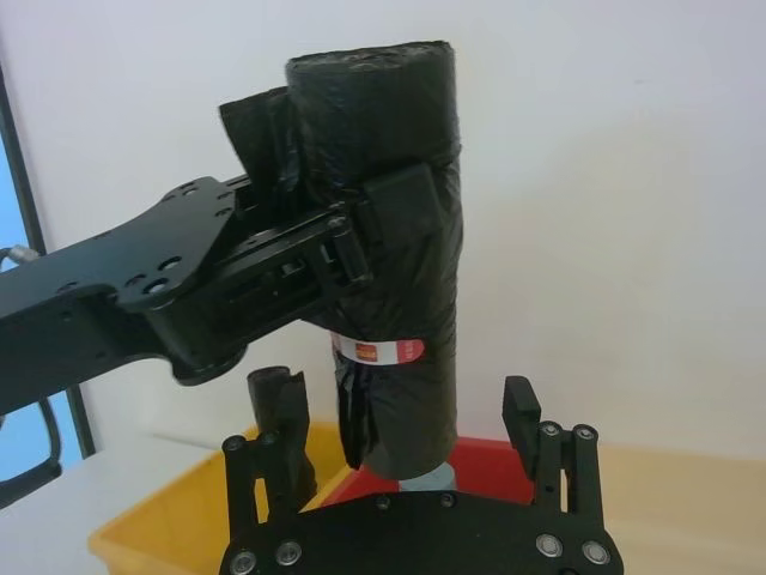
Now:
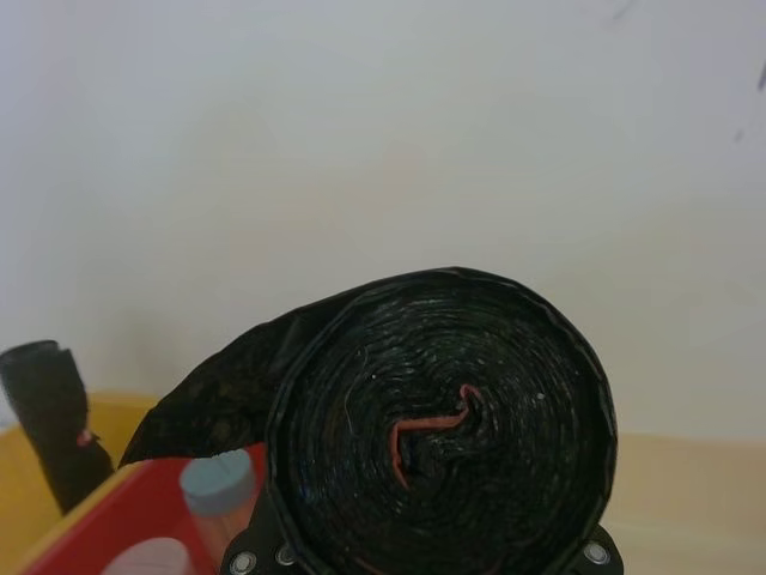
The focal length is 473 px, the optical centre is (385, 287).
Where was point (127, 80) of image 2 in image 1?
hidden
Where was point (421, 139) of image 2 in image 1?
[586, 201]
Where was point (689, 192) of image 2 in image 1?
out of view
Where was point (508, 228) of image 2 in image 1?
[661, 272]
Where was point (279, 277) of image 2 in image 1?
hidden
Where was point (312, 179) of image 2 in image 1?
[487, 232]
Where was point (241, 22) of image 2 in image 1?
hidden
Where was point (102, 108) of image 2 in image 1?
hidden
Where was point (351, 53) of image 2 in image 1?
[529, 136]
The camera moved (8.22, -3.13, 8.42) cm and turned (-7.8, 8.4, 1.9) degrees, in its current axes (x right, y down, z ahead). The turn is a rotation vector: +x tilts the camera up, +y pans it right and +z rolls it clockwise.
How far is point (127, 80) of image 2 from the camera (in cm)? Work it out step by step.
Same point in image 1: hidden, so can't triangulate
Depth by eye ~ 37.6 cm
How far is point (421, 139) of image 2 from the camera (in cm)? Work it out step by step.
Same point in image 1: (586, 201)
Lens distortion: small
Corrected for the turn = (586, 201) rotated by (7.8, -8.4, -1.9) degrees = (510, 133)
Shift in x = 510 - 421 = 89 px
Pixels from centre = 510 - 385 = 125 px
Depth = (focal length * move right - pixels from centre * move ahead) / shift = (473 * 8.22 - 125 * 8.42) / 89 = (3888.06 - 1052.5) / 89 = 2835.56 / 89 = 31.9 cm
